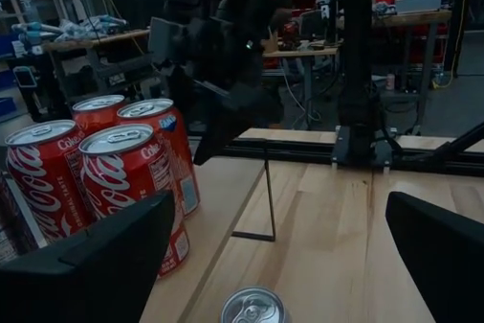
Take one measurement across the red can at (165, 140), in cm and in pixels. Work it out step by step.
True size ≈ 10.8 cm
Endpoints: (139, 102), (197, 186)
Apparent size = √((197 - 139)² + (186 - 102)²) = 102 px
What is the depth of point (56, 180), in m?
0.254
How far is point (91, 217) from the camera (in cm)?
28.2
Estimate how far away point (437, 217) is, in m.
0.083
